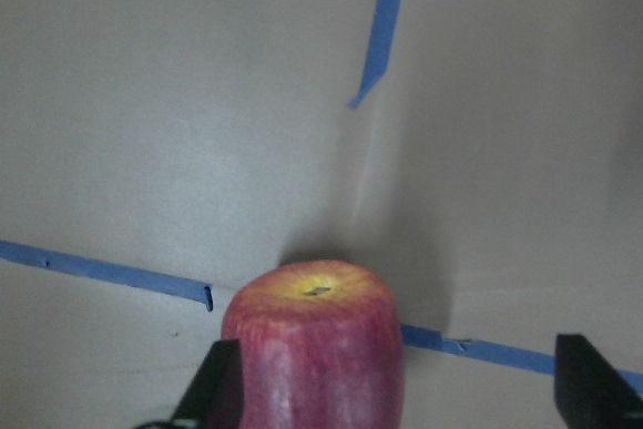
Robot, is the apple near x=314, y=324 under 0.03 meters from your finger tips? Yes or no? No
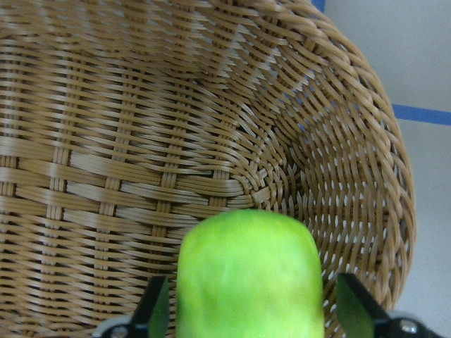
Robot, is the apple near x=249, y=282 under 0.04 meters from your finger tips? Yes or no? Yes
